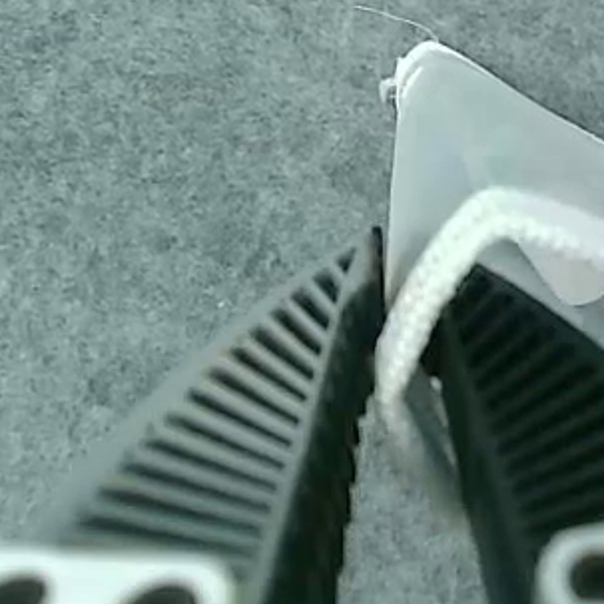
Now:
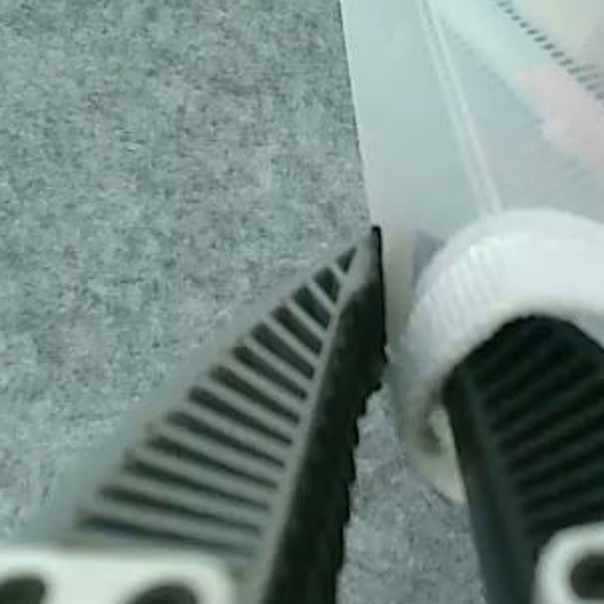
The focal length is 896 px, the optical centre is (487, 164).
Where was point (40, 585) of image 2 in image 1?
on the gripper
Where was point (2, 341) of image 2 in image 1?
hidden
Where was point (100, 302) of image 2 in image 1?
hidden
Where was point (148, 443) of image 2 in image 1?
on the gripper
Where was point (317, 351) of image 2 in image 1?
on the gripper
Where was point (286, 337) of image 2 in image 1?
on the gripper
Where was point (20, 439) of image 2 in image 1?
hidden
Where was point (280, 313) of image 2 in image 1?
on the gripper
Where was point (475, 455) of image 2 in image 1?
on the gripper
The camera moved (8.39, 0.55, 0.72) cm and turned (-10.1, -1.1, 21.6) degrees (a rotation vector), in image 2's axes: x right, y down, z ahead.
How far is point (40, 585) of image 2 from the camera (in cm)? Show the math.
In image 1: it moves with the camera, so can't triangulate
Estimated depth ≈ 7.0 cm
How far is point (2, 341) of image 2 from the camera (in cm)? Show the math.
In image 1: hidden, so can't triangulate
Estimated depth ≈ 25.9 cm
